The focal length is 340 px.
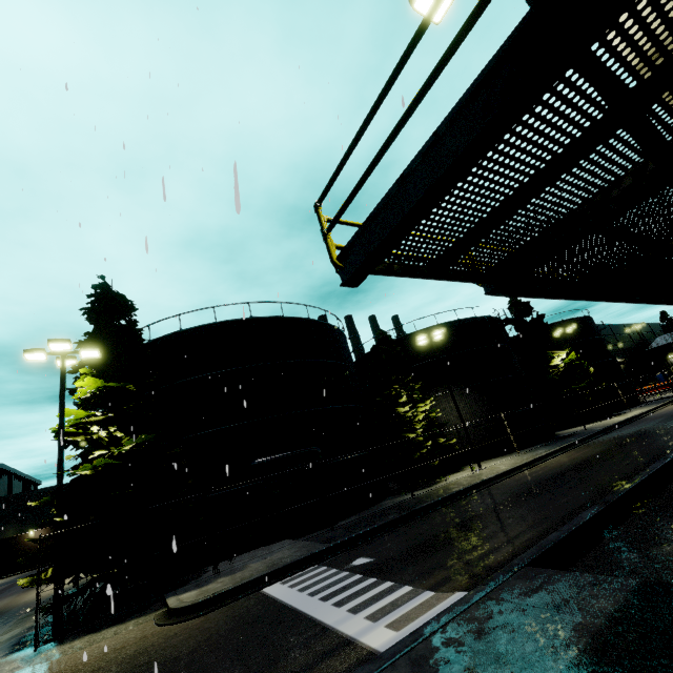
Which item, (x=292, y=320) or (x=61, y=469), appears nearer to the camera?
(x=61, y=469)

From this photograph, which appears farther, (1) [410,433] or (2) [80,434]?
(1) [410,433]

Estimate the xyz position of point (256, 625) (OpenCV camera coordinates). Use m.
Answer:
(-1.87, 6.70, 7.81)

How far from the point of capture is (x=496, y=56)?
2.42m

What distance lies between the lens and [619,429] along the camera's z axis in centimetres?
2436

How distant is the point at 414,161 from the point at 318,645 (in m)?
7.95

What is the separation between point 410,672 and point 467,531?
7079 mm

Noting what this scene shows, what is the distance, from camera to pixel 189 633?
8.41 m

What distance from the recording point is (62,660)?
8977mm

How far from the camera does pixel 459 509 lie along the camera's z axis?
1361cm

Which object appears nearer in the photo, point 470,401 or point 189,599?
point 189,599

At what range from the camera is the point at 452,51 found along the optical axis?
265 cm

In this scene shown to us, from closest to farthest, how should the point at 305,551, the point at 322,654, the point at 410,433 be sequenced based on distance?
the point at 322,654 → the point at 305,551 → the point at 410,433

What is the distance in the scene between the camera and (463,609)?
17.7 ft

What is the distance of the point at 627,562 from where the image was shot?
6.47 m

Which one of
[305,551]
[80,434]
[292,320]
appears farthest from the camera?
[292,320]

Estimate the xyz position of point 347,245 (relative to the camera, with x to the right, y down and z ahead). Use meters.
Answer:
(0.13, -1.10, 4.09)

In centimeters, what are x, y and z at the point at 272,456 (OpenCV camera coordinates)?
(-329, 622, 1739)

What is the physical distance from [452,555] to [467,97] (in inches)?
390

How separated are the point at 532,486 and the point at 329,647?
11.6 m

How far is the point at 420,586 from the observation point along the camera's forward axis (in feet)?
24.4

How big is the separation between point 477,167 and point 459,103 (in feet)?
2.86

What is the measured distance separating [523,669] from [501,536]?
6032 millimetres
